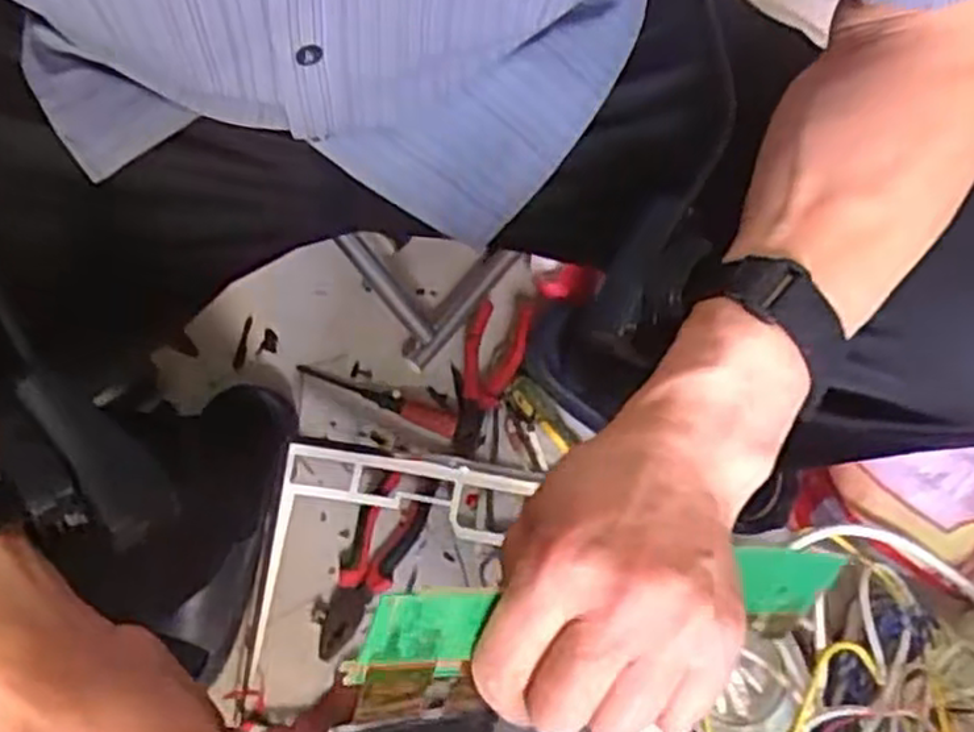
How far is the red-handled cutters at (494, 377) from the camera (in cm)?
85.3
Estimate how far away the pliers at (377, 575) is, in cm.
79.6
